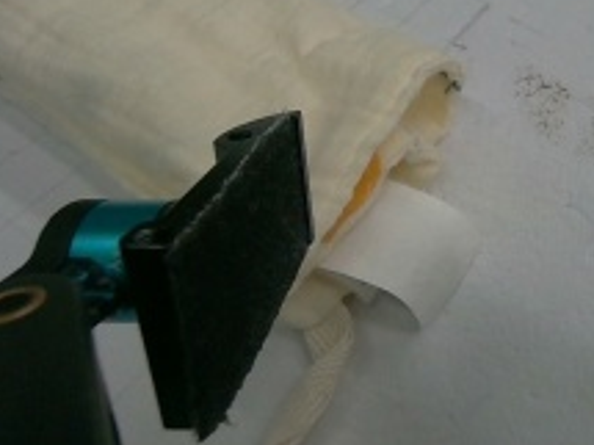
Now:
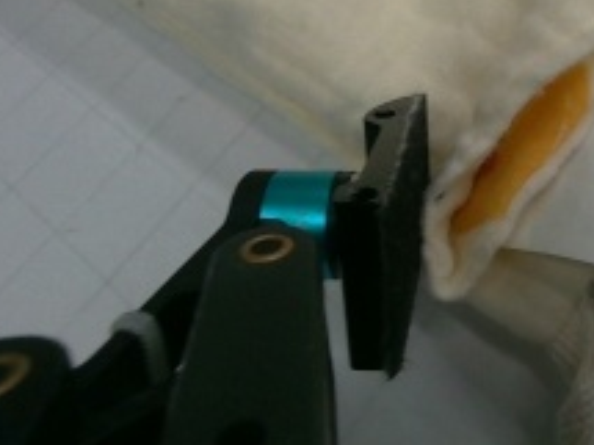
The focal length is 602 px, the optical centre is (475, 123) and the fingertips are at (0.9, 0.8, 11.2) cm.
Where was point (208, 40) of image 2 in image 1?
[58, 109]
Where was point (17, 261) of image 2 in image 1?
out of view
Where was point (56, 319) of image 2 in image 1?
out of view
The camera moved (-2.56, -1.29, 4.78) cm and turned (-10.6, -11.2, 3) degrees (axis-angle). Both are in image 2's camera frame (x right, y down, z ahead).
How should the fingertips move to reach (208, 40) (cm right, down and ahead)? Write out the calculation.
Match in image 1: (58, 109)
Lens distortion: too large to triangulate
Depth by eye ≈ 13.6 cm
Right of the camera = (x − centre x) × depth / focal length = (208 − 475) × 13.6 / 602 = -6.0 cm
Down from the camera = (y − centre y) × depth / focal length = (40 − 123) × 13.6 / 602 = -1.9 cm
Offset = (right, down, depth) − fingertips = (-6.0, -1.9, 13.6) − (0.9, 0.8, 11.2) = (-6.9, -2.7, 2.4) cm
Between the fingers? no
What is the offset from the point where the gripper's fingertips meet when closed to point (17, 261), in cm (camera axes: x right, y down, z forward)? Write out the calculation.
Match in image 1: out of view, so can't triangulate
Depth by eye ≈ 12.6 cm
Right of the camera = (x − centre x) × depth / focal length = (17 − 475) × 12.6 / 602 = -9.6 cm
Down from the camera = (y − centre y) × depth / focal length = (261 − 123) × 12.6 / 602 = 2.9 cm
Offset = (right, down, depth) − fingertips = (-9.6, 2.9, 12.6) − (0.9, 0.8, 11.2) = (-10.5, 2.1, 1.4) cm
Between the fingers? no
